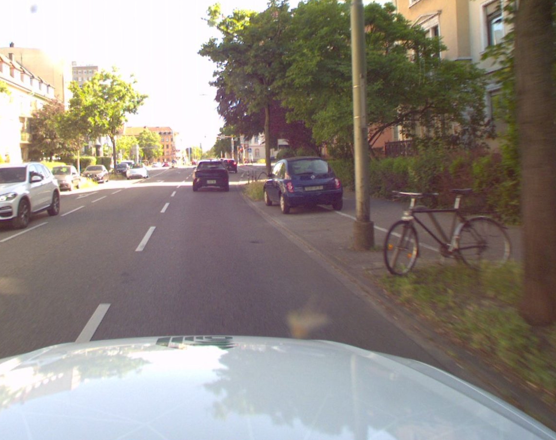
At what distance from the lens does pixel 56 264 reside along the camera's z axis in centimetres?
654

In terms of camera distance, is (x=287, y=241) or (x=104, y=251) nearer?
(x=104, y=251)

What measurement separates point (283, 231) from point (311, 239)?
4.17ft

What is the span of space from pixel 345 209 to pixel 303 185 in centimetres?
148

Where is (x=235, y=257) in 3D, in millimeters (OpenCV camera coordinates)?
(-716, 573, 7492)

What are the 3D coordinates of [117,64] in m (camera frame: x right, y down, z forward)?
(-15.49, -14.70, 41.99)

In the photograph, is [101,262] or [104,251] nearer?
[101,262]

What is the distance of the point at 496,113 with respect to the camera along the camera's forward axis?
356 inches

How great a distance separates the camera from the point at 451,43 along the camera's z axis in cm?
2332

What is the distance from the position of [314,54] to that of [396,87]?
11.2ft

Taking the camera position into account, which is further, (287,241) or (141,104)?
(141,104)

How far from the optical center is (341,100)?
1681cm

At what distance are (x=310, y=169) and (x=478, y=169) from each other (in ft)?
14.8

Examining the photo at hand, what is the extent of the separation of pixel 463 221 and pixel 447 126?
1644 cm

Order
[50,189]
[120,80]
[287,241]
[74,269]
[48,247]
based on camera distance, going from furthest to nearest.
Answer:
[120,80], [50,189], [287,241], [48,247], [74,269]

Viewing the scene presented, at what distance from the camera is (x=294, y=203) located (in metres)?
13.0

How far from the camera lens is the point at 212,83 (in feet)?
67.3

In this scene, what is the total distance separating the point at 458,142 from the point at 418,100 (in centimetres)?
649

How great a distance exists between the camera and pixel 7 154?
145 ft

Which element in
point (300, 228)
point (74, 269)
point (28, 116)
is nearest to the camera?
point (74, 269)

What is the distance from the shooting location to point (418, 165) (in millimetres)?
13422

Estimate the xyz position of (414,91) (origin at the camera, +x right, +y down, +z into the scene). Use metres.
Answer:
(4.77, -4.61, 17.77)

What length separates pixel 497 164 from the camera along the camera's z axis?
35.1 ft
